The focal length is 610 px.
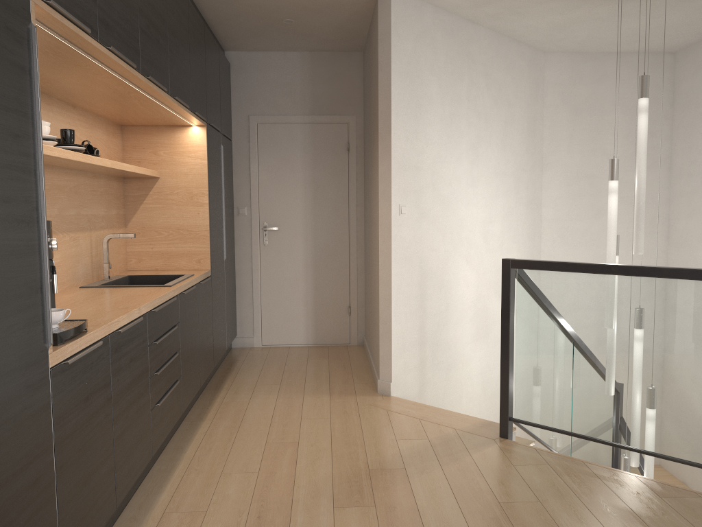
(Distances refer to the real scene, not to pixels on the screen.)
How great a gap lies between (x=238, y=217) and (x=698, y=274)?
391 centimetres

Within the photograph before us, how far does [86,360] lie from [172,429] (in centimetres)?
149

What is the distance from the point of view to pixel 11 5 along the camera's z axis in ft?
5.31

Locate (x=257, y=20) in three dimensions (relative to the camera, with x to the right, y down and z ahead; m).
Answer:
(-0.70, -1.83, 4.57)

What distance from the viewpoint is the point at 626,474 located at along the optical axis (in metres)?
2.91

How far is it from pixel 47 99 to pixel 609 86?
475 centimetres

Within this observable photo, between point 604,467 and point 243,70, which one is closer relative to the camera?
point 604,467

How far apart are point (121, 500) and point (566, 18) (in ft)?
14.3

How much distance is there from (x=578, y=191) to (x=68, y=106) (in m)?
4.39

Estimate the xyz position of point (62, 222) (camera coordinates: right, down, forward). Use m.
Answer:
(-1.56, -0.22, 3.30)

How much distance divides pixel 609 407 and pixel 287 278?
3.30 m

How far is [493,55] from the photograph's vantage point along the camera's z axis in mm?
4921

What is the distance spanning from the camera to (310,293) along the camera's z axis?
5683mm

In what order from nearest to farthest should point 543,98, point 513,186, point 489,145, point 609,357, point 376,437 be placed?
point 609,357, point 376,437, point 489,145, point 513,186, point 543,98

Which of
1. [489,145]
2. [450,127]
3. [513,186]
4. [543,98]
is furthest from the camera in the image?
[543,98]

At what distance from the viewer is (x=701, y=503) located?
2.62 meters

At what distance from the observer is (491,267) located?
507cm

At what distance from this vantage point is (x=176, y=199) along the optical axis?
435 cm

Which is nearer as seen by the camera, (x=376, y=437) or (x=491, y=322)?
(x=376, y=437)

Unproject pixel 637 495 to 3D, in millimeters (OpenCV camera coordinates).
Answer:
(1273, 1029, 2705)

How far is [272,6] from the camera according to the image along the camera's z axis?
4.27 m

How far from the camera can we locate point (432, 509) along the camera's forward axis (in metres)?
2.59

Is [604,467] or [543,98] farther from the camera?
[543,98]
